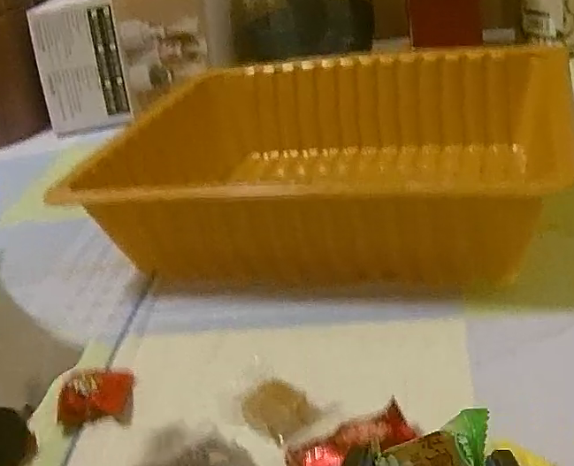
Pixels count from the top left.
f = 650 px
- What is the direct line distance between the point at (253, 161) and the point at (522, 59) (m)? Digits only.
= 0.210
- So how far away from us is the point at (554, 252) in this picture (m)? Digits only.
= 0.322
- Give an estimate of the distance between the point at (52, 49) and the point at (525, 264). [m] Digits only.
= 0.511
- Which is nearer to us in this shot, the point at (543, 445) or the point at (52, 49)?
= point at (543, 445)
- Which would the camera see as farther away: the point at (253, 161) or the point at (522, 59)?
= point at (253, 161)
- What is the distance between the camera and the point at (209, 252) (m)? Digits only.
= 0.350
- How far apart, point to point, are the point at (554, 252) and the point at (543, 445) (m)? Digits only.
= 0.132
